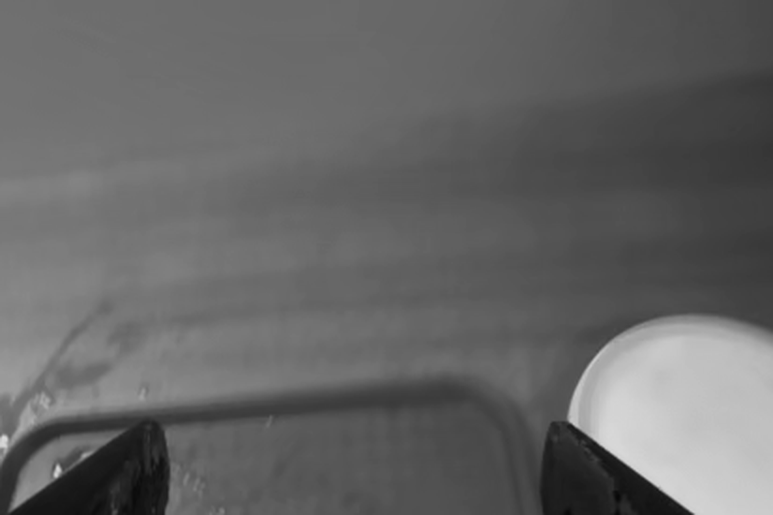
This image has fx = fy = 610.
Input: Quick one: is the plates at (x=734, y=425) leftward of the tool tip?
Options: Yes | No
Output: No
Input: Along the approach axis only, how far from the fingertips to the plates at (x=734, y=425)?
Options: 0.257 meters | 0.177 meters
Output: 0.257 meters
